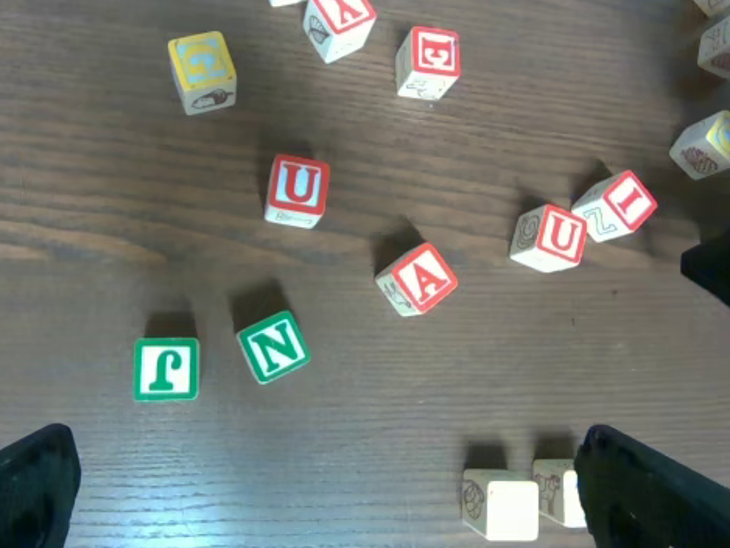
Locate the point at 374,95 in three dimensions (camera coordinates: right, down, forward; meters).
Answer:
(0.005, -0.114, 0.325)

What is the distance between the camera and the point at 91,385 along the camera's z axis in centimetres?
25.4

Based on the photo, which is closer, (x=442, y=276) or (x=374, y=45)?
(x=442, y=276)

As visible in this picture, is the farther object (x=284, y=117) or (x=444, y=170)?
(x=444, y=170)

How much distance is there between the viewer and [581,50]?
0.38 metres

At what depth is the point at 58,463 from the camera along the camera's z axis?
3.34 inches

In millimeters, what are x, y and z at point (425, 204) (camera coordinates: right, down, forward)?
(37, -43, 323)

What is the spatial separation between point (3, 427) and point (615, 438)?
10.85 inches

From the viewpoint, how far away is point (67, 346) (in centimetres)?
25.3

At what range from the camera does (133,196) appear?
0.27m

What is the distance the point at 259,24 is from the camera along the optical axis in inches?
12.21

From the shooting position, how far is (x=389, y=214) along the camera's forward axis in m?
0.32

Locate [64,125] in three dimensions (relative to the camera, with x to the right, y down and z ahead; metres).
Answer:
(-0.168, -0.083, 0.269)

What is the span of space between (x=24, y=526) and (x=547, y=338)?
0.31 m

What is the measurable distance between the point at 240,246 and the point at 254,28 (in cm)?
13.8

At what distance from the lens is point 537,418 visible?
32.3cm

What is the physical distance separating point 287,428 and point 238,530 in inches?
2.29

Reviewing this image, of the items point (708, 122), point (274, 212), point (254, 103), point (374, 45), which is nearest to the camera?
point (274, 212)

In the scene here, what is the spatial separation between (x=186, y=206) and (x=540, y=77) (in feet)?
0.85

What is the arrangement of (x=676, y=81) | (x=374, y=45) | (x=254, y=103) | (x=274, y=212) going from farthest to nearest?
(x=676, y=81) > (x=374, y=45) > (x=254, y=103) > (x=274, y=212)

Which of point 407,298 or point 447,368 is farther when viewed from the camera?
point 447,368

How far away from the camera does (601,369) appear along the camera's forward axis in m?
0.34

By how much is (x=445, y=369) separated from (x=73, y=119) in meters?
0.26
